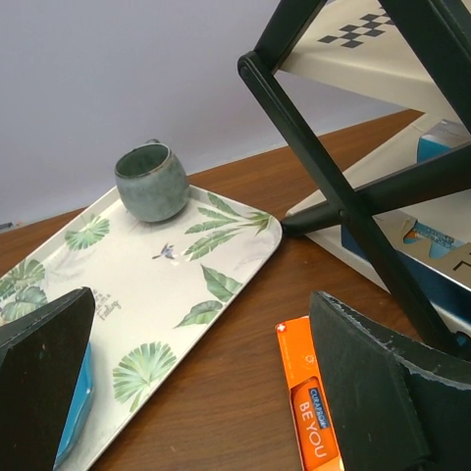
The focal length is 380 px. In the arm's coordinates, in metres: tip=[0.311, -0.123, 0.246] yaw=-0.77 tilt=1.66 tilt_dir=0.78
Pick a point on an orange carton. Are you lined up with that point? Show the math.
Orange carton: pixel (318, 446)
Where the gripper would land if lowered vertically: below the image
Error right in the image ≈ 0.033 m
Error up in the image ≈ 0.010 m
Image right, in the arm's axes = (cos(yaw), sin(yaw)) = (cos(-0.77), sin(-0.77)) = (0.718, -0.696)
Image up, in the arm's axes = (-sin(yaw), cos(yaw)) = (0.696, 0.718)
Move = error right × image right + error up × image up = 0.033 × (0.718, -0.696) + 0.010 × (0.696, 0.718) = (0.031, -0.016) m
Goal = tip + move = (0.311, -0.123) + (0.031, -0.016) = (0.342, -0.139) m
Length of the move = √(0.031² + (-0.016)²) = 0.035 m
Lined up (within 0.02 m)? 0.035 ≥ 0.02, so no
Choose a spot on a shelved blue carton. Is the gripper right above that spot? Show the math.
Shelved blue carton: pixel (446, 134)
Where the gripper would land if lowered vertically: below the image
Error right in the image ≈ 0.242 m
Error up in the image ≈ 0.307 m
Image right, in the arm's axes = (cos(yaw), sin(yaw)) = (cos(-0.77), sin(-0.77)) = (0.718, -0.696)
Image up, in the arm's axes = (-sin(yaw), cos(yaw)) = (0.696, 0.718)
Move = error right × image right + error up × image up = 0.242 × (0.718, -0.696) + 0.307 × (0.696, 0.718) = (0.387, 0.052) m
Goal = tip + move = (0.311, -0.123) + (0.387, 0.052) = (0.698, -0.071) m
Length of the move = √(0.387² + 0.052²) = 0.390 m
Lined up (within 0.02 m)? 0.390 ≥ 0.02, so no
